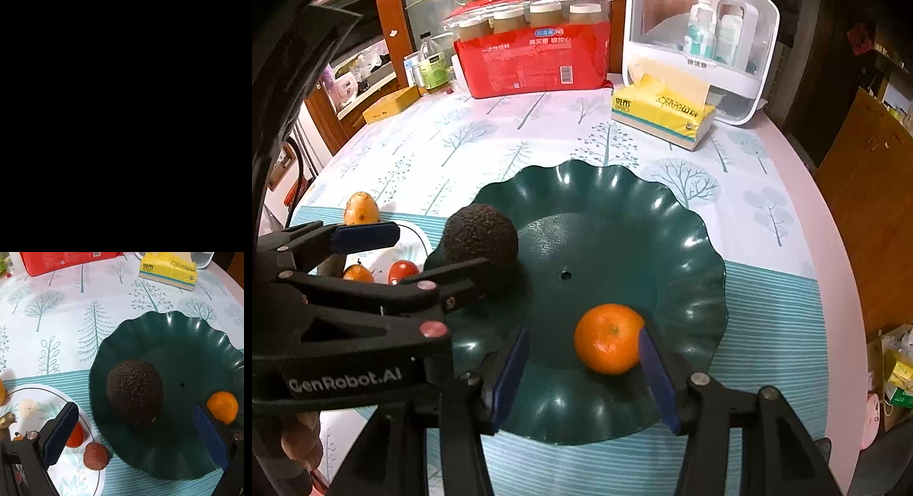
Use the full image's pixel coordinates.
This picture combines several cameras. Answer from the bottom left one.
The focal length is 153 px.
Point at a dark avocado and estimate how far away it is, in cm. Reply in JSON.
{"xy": [134, 393], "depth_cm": 13.6}
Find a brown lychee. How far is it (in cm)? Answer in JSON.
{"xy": [96, 455], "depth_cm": 13.1}
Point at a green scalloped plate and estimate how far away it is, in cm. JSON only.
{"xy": [184, 333], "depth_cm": 23.6}
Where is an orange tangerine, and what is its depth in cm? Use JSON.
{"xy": [222, 407], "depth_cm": 15.6}
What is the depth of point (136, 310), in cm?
27.1
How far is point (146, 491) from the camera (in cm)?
13.5
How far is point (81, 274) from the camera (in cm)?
32.9
